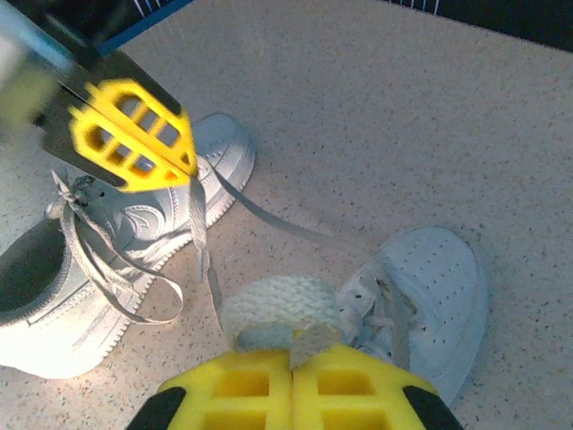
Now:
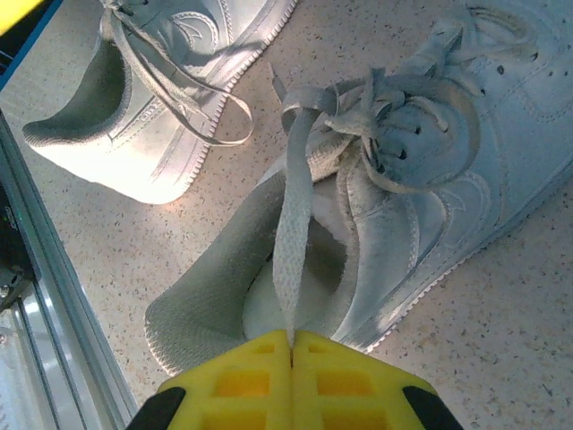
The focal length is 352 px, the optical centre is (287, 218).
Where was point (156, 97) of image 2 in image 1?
[90, 281]
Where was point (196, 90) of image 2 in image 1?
[131, 270]
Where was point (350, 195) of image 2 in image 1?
out of view
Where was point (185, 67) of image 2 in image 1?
[127, 252]
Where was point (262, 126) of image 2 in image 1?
[191, 308]
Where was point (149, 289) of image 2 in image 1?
out of view
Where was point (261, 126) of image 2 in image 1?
[190, 308]
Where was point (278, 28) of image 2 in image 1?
[218, 216]
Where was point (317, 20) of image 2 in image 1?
[253, 217]
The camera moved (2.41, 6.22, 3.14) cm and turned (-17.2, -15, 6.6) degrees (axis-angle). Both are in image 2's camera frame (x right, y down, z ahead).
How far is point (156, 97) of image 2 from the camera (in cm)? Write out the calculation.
Match in image 1: (90, 281)
Lens distortion: small
Without the rotation = (90, 281) rotated by (17.2, 15, -6.6) degrees = (202, 188)
Shift in y = 188 - 97 = 91 px
Pixels from centre = 188 - 218 = -30 px
Depth = (focal length × move down - pixels from centre × move ahead) / shift = (352 × 6.22 - (-30) × 3.14) / 91 = (2189.44 - (-94.2)) / 91 = 2283.64 / 91 = 25.1 cm
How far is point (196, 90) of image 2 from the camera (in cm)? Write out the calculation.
Match in image 1: (131, 270)
Lens distortion: small
Without the rotation = (131, 270) rotated by (17.2, 15, -6.6) degrees = (233, 174)
Shift in y = 174 - 90 = 84 px
Pixels from centre = 174 - 218 = -44 px
Depth = (focal length × move down - pixels from centre × move ahead) / shift = (352 × 6.22 - (-44) × 3.14) / 84 = (2189.44 - (-138.16)) / 84 = 2327.6 / 84 = 27.7 cm
